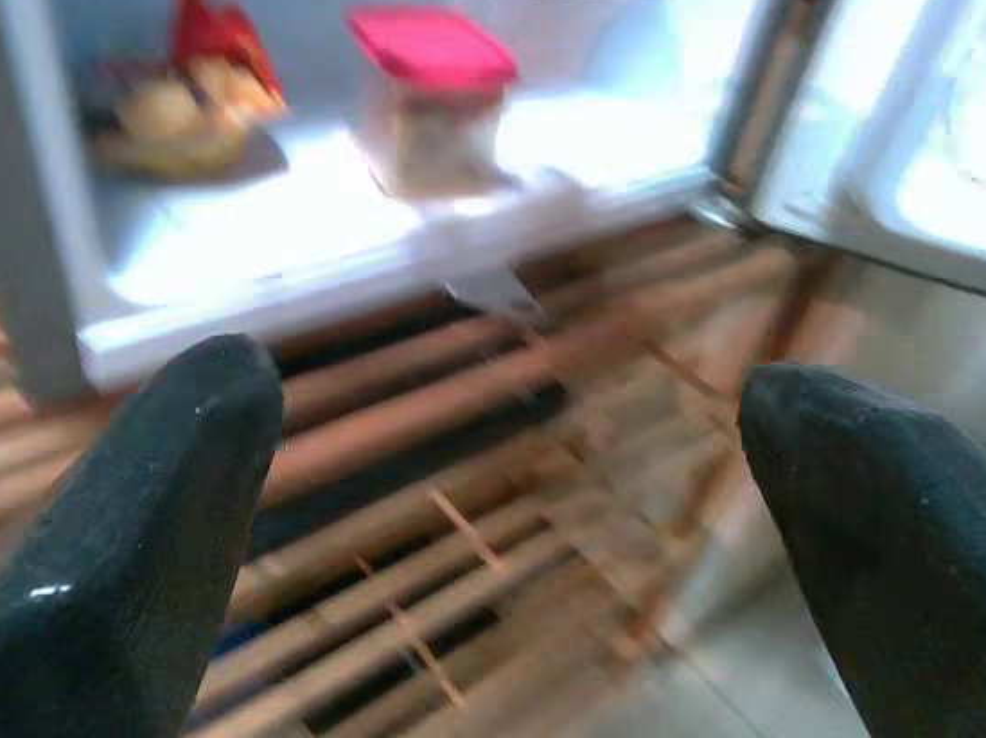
> 130 mm wide hole, the pink-lidded container at 444,72 pass or not
Write 1 for yes and 0 for no.
1
> Estimate how far from the lens the pink-lidded container at 444,72 is. Reply in plain English.
Depth: 335 mm.
